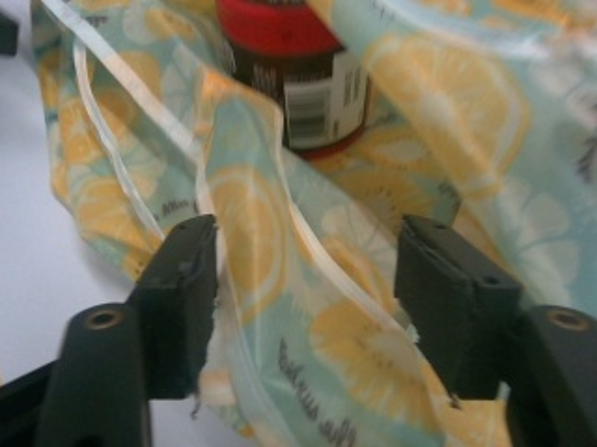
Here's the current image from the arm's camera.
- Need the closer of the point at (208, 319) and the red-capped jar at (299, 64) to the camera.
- The point at (208, 319)
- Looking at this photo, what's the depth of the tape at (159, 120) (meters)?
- 0.16 m
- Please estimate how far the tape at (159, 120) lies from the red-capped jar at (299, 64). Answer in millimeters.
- 59 mm
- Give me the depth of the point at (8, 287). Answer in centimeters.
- 16 cm
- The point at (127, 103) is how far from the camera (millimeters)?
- 171 mm
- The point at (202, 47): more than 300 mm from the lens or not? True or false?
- False
